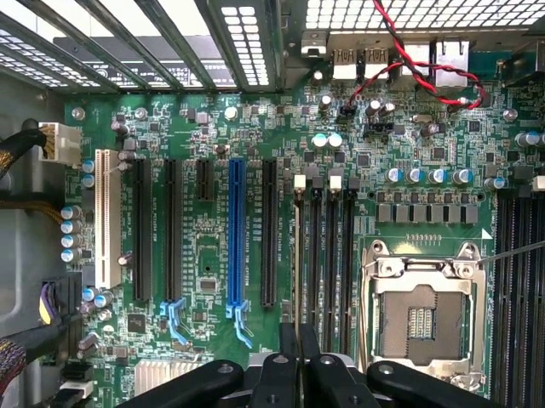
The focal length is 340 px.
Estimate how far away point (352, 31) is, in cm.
17.3
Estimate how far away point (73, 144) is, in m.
0.21
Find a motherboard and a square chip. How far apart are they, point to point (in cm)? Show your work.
Motherboard: at (241, 214), depth ≈ 20.9 cm
Square chip: at (134, 319), depth ≈ 22.1 cm
Gap in the image plane ≈ 10.0 cm
Depth gap = 22.1 - 20.9 = 1.2 cm
Distance = √(gap in the image plane² + depth gap²) = √(10.0² + 1.2²) = 10.1 cm
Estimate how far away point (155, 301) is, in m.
0.22
